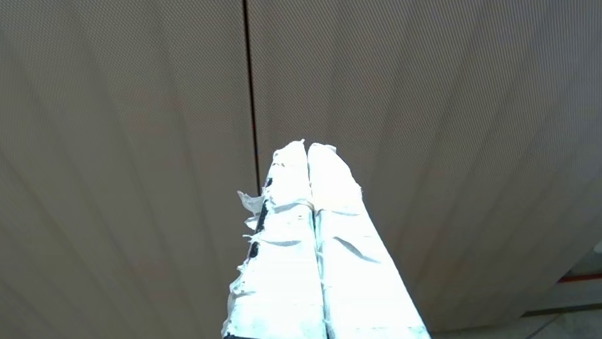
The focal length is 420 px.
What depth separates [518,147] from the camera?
379 mm

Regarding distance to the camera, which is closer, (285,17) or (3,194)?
(285,17)

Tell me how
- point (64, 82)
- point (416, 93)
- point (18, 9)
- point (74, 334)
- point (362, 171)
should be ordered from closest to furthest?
point (18, 9) < point (64, 82) < point (416, 93) < point (362, 171) < point (74, 334)

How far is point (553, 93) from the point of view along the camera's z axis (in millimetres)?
337

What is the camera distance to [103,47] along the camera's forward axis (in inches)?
9.84

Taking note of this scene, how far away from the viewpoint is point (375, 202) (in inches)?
16.19

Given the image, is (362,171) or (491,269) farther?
(491,269)

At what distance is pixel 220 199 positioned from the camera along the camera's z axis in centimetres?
37.2

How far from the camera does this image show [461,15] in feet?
0.894

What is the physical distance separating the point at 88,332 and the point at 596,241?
67.9 centimetres

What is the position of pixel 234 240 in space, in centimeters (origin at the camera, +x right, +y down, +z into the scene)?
(-6.9, 7.3, 42.4)

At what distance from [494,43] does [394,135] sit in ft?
0.308

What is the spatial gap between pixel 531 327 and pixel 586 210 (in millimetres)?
405

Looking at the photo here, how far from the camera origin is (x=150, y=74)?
0.268m

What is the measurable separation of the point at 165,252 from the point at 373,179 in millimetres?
226

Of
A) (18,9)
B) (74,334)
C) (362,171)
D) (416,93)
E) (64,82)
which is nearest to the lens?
(18,9)

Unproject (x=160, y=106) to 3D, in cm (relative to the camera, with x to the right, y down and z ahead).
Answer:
(-9.8, -4.4, 28.7)

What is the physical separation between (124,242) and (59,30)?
22.8cm

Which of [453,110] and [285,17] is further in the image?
[453,110]

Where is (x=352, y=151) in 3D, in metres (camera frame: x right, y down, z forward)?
(0.042, -0.015, 0.349)

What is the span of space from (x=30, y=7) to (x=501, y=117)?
33.9cm

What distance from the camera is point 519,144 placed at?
0.376 metres

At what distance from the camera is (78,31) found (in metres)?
0.241
